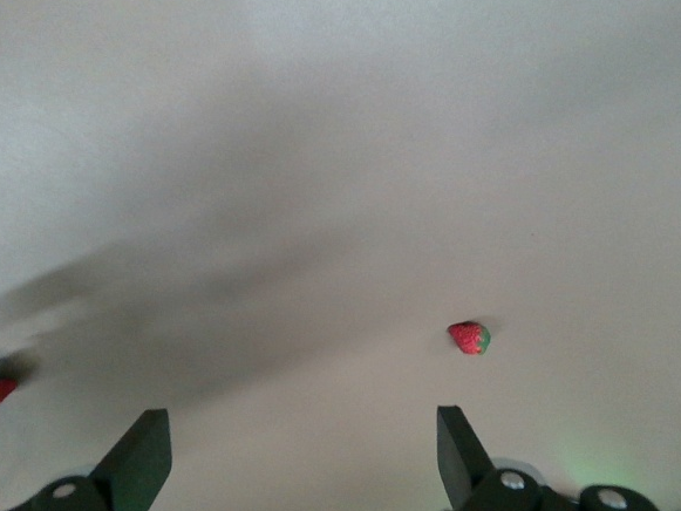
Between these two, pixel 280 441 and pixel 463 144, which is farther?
pixel 280 441

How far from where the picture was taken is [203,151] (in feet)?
1.239

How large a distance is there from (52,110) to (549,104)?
1.327 feet

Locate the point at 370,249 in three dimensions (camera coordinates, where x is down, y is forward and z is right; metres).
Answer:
(-0.006, 0.422, 0.028)

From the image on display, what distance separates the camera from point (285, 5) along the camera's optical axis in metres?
0.331

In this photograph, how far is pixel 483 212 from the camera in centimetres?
40.9

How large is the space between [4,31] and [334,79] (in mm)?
251

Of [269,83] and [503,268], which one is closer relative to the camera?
[269,83]

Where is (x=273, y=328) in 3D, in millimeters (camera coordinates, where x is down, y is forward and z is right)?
(74, 459, -68)

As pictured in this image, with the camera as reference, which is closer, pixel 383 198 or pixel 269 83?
pixel 269 83

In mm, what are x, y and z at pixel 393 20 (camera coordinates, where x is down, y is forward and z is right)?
(-178, 338, 40)

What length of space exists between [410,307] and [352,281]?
0.066 meters

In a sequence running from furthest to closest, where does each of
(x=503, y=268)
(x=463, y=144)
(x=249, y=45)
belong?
(x=503, y=268) → (x=463, y=144) → (x=249, y=45)

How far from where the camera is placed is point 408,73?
13.99 inches

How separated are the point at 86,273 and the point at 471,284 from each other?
369mm

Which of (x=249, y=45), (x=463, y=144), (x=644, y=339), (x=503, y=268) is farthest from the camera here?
(x=644, y=339)

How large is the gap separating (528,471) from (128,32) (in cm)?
63.2

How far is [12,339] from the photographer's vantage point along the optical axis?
454mm

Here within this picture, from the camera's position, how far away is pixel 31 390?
48.4 cm

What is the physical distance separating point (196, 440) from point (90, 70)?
40.0 centimetres

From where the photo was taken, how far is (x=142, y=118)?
0.364 m

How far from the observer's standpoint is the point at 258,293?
44.0 centimetres

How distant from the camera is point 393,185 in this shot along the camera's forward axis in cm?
39.6
